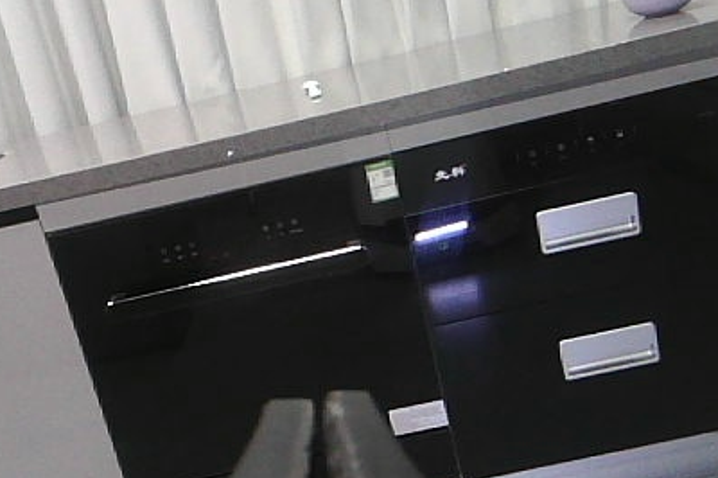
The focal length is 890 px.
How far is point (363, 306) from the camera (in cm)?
151.5
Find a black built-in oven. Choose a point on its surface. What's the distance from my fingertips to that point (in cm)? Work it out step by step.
Where the fingertips would meet: pixel (310, 455), depth ~ 12.0 cm
Black built-in oven: pixel (221, 304), depth ~ 150.3 cm
Ahead = object depth - fingertip depth = 150.3 - 12.0 = 138.3 cm
Right of the fingertips ~ -14.8 cm
Down from the fingertips ~ 9.1 cm
Distance = sqrt(ahead**2 + right**2 + down**2) = sqrt(138.3**2 + (-14.8)**2 + 9.1**2) = 139.4 cm
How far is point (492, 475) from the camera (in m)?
1.62
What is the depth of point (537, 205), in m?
1.47
